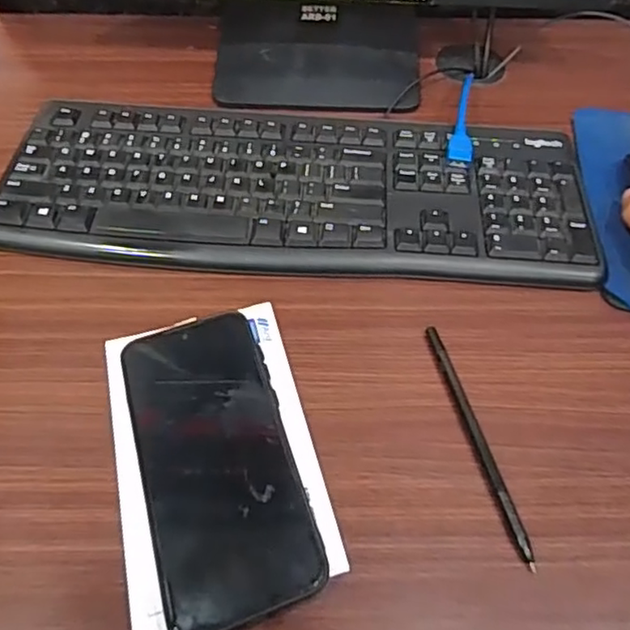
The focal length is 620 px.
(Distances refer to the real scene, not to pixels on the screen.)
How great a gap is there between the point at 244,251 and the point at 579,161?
0.945ft

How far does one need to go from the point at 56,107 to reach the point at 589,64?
48.8 centimetres

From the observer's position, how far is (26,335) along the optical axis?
40.6 centimetres

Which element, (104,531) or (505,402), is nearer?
(104,531)

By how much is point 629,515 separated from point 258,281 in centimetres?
25.1

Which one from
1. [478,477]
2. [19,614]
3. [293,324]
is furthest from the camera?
[293,324]

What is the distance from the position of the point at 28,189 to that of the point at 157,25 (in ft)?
0.85

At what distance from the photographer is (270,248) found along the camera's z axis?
43.0 centimetres

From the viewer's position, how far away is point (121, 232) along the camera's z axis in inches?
17.16

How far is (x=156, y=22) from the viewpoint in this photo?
1.965 feet

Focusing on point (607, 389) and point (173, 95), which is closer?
point (607, 389)

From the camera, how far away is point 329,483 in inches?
14.32

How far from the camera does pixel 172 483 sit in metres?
0.35

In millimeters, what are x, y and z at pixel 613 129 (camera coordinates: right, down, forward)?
(260, -164, 520)

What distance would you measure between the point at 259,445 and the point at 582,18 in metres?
0.52

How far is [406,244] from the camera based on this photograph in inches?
16.97

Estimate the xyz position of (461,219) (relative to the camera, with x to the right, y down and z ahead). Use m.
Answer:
(0.105, -0.072, 0.442)

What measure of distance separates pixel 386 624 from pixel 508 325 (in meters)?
0.19

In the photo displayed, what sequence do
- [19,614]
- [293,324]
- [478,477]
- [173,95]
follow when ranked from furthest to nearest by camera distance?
[173,95]
[293,324]
[478,477]
[19,614]

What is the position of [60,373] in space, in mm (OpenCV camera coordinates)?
(-156, 32, 393)

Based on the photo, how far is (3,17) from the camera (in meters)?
0.60

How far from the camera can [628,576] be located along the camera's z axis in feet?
1.14

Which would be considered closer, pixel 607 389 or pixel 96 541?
pixel 96 541
